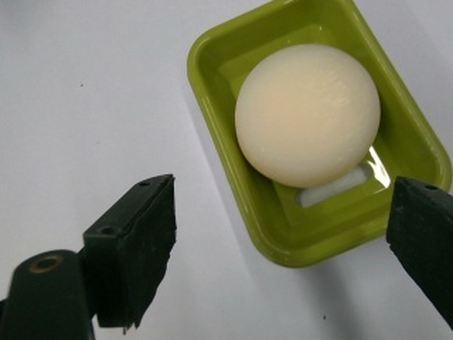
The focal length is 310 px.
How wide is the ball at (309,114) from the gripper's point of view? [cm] Maybe 6.6 cm.
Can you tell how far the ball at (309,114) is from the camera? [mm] The depth is 135 mm.
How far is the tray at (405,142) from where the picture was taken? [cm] Looks like 15.0 cm.
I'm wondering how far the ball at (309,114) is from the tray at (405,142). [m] I'd say 0.053 m.
